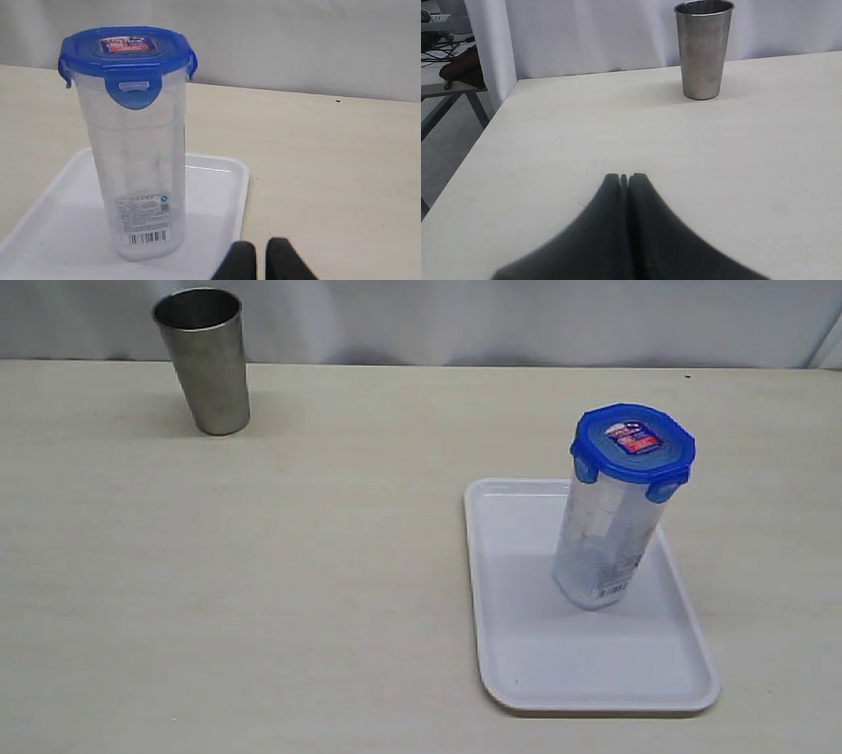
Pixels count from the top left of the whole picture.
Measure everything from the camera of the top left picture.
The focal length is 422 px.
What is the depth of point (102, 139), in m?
0.288
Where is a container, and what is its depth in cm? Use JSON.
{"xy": [139, 166], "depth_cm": 30.5}
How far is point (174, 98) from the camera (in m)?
0.287
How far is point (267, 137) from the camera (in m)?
0.553
